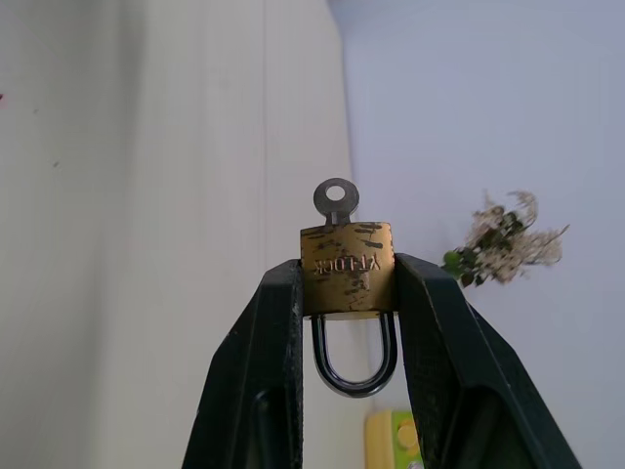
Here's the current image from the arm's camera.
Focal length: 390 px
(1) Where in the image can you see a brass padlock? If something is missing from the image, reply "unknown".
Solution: x=347, y=269
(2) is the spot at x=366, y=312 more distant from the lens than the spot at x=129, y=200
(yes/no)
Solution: no
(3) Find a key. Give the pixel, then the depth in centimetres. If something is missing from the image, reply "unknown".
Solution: x=335, y=201, 10.8 centimetres
